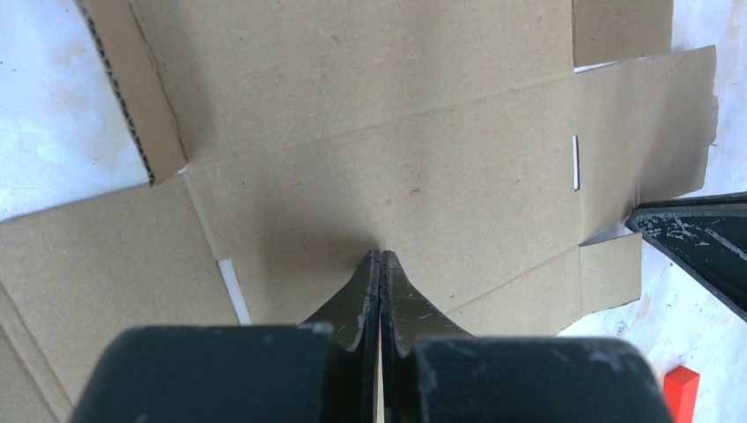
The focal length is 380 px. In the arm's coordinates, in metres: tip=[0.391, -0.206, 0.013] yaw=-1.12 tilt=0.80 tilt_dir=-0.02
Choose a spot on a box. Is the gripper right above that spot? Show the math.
Box: at (393, 125)
Where the gripper would land: (378, 259)
Gap right in the picture ≈ 0.005 m
Gap up in the picture ≈ 0.052 m
Picture right, in the arm's axes = (cos(yaw), sin(yaw)) = (cos(-1.12), sin(-1.12)) = (0.436, -0.900)
Picture up, in the arm's axes = (-sin(yaw), cos(yaw)) = (0.900, 0.436)
Move = gap right · picture right + gap up · picture up = 0.005 · (0.436, -0.900) + 0.052 · (0.900, 0.436) = (0.049, 0.018) m
Target = tip + move = (0.391, -0.206) + (0.049, 0.018) = (0.440, -0.188) m
Distance to move = √(0.049² + 0.018²) = 0.052 m
Lined up (within 0.02 m)? 0.052 ≥ 0.02, so no
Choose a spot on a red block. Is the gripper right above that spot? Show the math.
Red block: at (680, 379)
Where the gripper would land: (378, 259)
Gap right in the picture ≈ 0.262 m
Gap up in the picture ≈ -0.133 m
Picture right, in the arm's axes = (cos(yaw), sin(yaw)) = (cos(-1.12), sin(-1.12)) = (0.436, -0.900)
Picture up, in the arm's axes = (-sin(yaw), cos(yaw)) = (0.900, 0.436)
Move = gap right · picture right + gap up · picture up = 0.262 · (0.436, -0.900) + (-0.133) · (0.900, 0.436) = (-0.005, -0.294) m
Target = tip + move = (0.391, -0.206) + (-0.005, -0.294) = (0.386, -0.500) m
Distance to move = √((-0.005)² + (-0.294)²) = 0.294 m
Lined up (within 0.02 m)? 0.294 ≥ 0.02, so no
